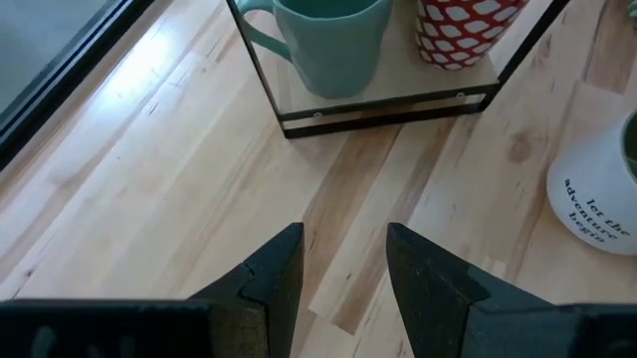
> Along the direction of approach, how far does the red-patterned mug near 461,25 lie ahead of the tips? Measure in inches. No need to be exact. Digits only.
6
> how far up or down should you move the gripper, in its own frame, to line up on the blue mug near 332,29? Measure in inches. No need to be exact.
3 up
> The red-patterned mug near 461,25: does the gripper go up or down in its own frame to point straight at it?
up
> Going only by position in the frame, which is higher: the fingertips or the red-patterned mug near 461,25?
The red-patterned mug near 461,25.
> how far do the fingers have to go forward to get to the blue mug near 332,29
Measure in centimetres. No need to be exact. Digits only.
12
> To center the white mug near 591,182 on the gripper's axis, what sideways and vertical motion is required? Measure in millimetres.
183 to the right, 23 down
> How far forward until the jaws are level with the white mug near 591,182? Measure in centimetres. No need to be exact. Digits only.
12
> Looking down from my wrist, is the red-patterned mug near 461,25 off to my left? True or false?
False.
